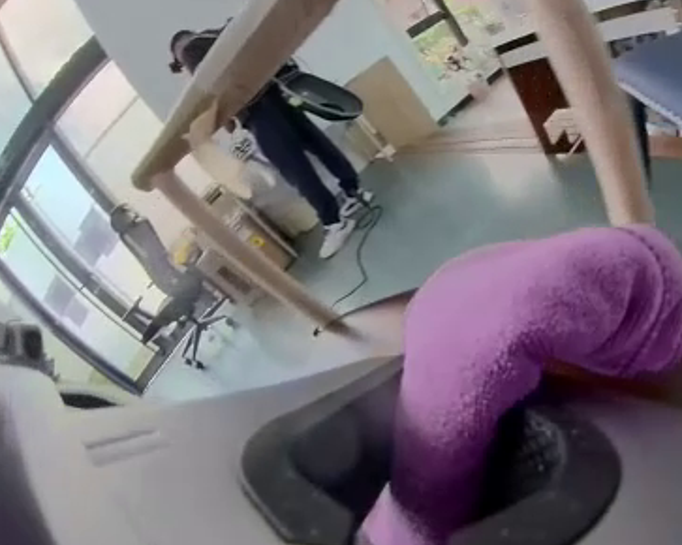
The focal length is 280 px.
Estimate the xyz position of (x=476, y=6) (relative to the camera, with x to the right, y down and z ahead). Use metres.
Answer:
(1.469, -3.376, 2.350)

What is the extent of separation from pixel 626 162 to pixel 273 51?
24.6 centimetres

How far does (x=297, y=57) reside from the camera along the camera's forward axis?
217.3cm

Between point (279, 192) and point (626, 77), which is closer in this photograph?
point (626, 77)

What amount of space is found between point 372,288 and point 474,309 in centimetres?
105.0

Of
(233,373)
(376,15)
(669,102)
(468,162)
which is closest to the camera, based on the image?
(669,102)

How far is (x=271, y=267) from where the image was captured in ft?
1.062

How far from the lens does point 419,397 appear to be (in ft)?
0.251

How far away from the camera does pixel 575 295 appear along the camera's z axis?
0.054 metres

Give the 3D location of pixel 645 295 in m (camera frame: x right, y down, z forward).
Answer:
(0.084, 0.011, 0.051)

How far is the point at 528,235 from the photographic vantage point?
2.239ft

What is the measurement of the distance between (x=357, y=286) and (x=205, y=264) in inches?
48.42

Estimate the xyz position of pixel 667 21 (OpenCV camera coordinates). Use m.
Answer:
(0.598, -0.485, 0.166)

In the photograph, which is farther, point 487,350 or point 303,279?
point 303,279

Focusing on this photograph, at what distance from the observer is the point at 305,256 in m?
1.959

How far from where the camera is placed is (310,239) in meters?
2.129

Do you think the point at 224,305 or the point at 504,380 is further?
the point at 224,305

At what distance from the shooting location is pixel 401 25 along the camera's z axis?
2216 mm

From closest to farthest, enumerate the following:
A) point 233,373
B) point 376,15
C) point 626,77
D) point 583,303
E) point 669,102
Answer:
point 583,303 → point 669,102 → point 626,77 → point 233,373 → point 376,15

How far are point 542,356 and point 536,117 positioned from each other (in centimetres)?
106.3

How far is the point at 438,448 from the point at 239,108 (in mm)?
276

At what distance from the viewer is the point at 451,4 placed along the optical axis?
2330mm

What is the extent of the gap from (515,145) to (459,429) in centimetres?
144.1
